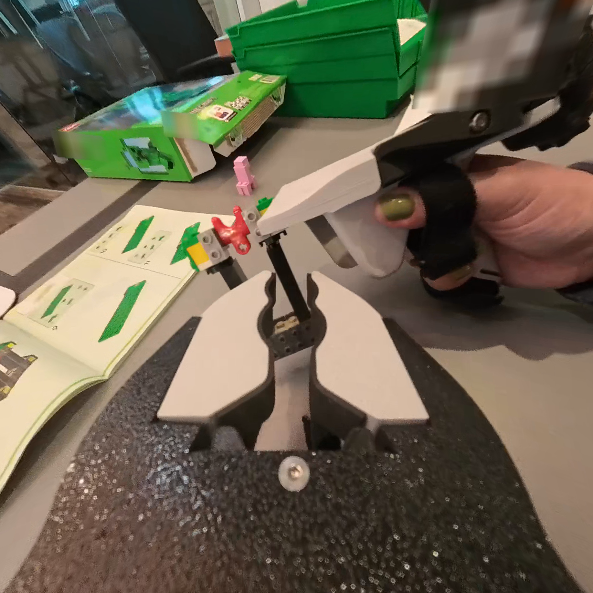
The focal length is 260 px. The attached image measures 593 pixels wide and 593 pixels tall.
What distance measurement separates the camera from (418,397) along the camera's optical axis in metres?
0.069

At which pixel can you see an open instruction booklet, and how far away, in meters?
(82,301), 0.259 meters

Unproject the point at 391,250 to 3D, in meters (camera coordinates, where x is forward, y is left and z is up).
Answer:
(0.126, -0.046, 0.022)

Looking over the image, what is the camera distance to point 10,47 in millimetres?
2223

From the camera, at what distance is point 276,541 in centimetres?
4.2

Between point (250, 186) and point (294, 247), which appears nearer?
point (294, 247)

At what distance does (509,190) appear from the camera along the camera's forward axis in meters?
0.111

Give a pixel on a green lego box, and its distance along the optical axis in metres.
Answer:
(142, 146), 0.362 metres

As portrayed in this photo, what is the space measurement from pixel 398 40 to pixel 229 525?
463mm

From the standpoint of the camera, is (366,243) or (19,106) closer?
(366,243)

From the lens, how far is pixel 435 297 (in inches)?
7.46

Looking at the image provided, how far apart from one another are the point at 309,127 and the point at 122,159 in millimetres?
302

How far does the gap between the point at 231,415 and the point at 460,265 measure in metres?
0.116

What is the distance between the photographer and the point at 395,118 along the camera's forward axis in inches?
15.35

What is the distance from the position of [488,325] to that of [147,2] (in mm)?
1471

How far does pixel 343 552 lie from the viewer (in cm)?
4.1

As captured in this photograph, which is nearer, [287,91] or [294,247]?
[294,247]

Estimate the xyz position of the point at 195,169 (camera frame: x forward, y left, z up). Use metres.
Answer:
(0.371, 0.147, 0.184)

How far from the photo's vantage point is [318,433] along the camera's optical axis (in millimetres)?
153
